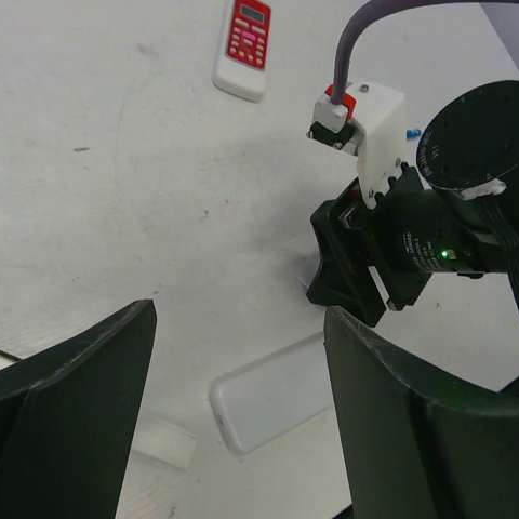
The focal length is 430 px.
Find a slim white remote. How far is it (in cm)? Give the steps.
Pixel: (243, 48)
Endpoints: (218, 48), (267, 51)
Size in pixels = √((267 − 218)² + (51 − 48)²) = 49 px
Actual size ≈ 5.2 cm
Depth = focal length × actual size ÷ size in pixels = 430 × 5.2 ÷ 49 = 45.6 cm
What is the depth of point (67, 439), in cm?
8.4
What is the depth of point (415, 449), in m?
0.064
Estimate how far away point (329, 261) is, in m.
0.314
